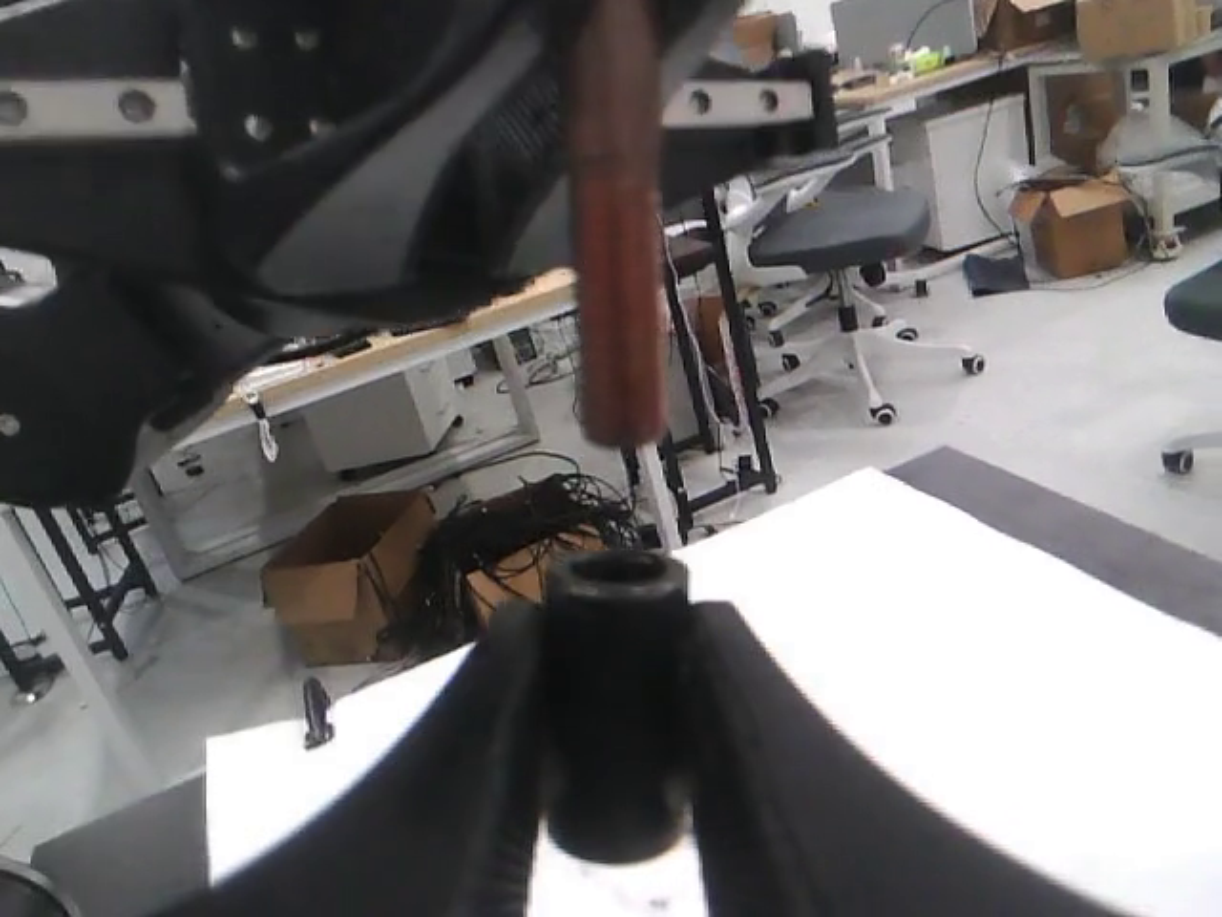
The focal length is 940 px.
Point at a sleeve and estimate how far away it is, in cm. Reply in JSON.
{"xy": [615, 736], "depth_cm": 10.5}
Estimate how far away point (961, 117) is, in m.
3.244
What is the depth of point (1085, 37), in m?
2.858
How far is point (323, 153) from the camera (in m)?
0.122
